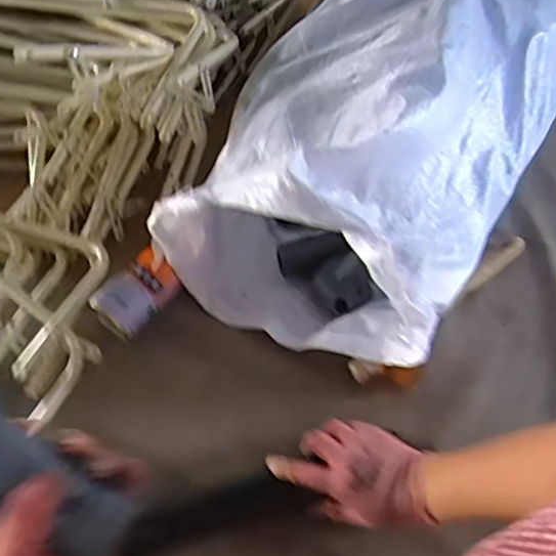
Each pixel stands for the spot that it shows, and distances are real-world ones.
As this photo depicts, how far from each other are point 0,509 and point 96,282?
0.412m

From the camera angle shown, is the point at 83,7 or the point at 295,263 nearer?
the point at 295,263

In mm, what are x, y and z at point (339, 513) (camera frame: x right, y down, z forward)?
(63, 240, 603)

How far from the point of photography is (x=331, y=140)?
60.5 cm

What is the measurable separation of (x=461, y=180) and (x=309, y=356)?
26.3cm

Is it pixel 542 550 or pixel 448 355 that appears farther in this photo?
pixel 448 355

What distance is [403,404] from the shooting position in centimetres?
68.1

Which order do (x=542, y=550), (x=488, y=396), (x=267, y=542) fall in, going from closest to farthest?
1. (x=542, y=550)
2. (x=267, y=542)
3. (x=488, y=396)

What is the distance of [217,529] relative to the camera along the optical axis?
621mm

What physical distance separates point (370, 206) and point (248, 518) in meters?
0.349

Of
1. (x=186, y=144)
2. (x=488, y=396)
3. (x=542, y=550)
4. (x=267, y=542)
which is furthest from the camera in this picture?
(x=186, y=144)

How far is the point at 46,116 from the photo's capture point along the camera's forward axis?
2.818 feet

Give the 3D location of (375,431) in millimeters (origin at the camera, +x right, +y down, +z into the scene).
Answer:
(102, 160, 614)

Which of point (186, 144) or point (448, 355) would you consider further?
point (186, 144)

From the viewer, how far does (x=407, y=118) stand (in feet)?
1.855

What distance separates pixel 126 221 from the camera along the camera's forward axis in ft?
2.752

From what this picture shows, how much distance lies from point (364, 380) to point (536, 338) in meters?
0.233

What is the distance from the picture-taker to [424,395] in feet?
2.253

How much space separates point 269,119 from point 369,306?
0.245 metres

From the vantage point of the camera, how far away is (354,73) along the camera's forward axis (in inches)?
25.68

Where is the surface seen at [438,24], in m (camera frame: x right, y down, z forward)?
(0.178, -0.281, 0.643)

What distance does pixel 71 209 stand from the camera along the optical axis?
79.4 cm

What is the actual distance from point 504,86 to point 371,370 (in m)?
0.359
